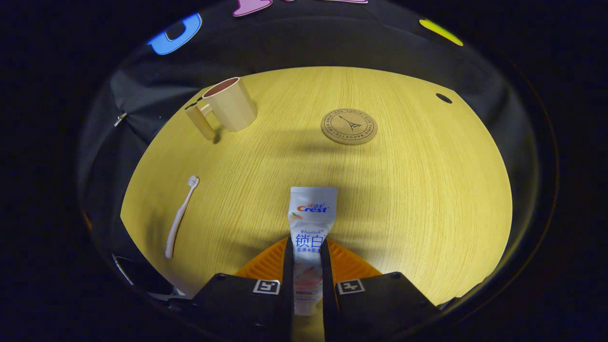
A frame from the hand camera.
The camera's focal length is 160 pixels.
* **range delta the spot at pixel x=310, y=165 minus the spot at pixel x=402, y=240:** 70 mm
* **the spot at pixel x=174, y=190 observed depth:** 213 mm
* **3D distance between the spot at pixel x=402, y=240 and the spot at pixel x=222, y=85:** 390 mm
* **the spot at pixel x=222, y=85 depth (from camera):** 225 mm
